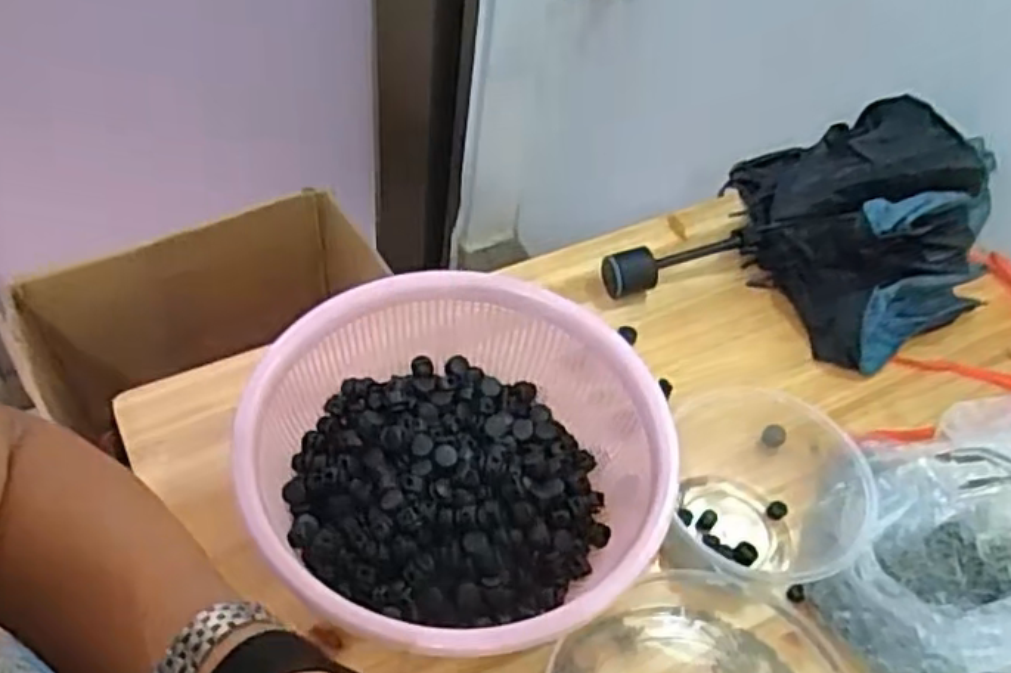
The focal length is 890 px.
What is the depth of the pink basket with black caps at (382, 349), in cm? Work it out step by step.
Edge pixels: (231, 464), (679, 464)
Physical size ≈ 31.7 cm
Size in the image = 679 − 231 = 448 px
Distance from the camera = focal length × physical size / size in the image = 890 × 31.7 / 448 = 63.0 cm
